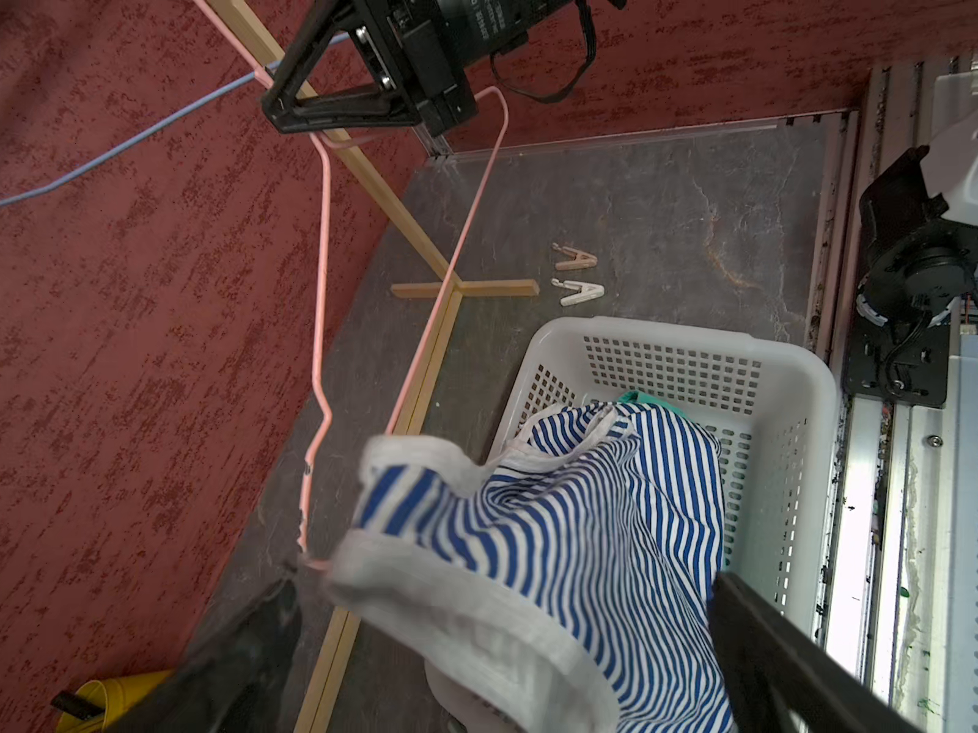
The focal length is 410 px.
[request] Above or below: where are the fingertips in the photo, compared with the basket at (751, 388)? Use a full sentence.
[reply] The fingertips appear below the basket at (751, 388) in the photo.
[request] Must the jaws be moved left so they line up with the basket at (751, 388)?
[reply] No
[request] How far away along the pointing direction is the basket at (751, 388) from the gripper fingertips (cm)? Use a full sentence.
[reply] In the pointing direction, the distance still to close between the jaws and the basket at (751, 388) is 26.4 centimeters.
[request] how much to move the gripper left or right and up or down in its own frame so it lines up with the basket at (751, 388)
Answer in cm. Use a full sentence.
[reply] The in-plane displacement from the gripper axis to the basket at (751, 388) amounts to 22.6 centimeters to the right and 10.1 centimeters down.
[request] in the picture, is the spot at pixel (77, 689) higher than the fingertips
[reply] No.
